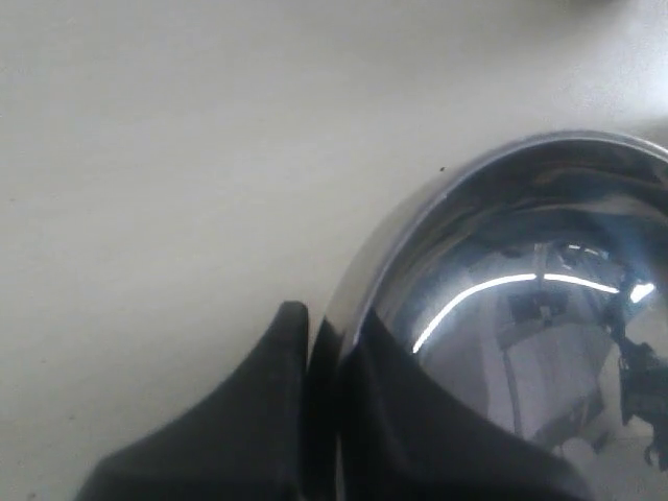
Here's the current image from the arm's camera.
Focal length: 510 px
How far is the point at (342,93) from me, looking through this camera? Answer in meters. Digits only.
0.204
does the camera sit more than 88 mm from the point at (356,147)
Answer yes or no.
yes
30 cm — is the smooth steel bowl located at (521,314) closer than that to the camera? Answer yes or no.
yes
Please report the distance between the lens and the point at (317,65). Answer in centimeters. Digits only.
20.4
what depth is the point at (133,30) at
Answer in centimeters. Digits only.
18.4
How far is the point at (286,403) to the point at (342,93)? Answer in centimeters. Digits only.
15.1
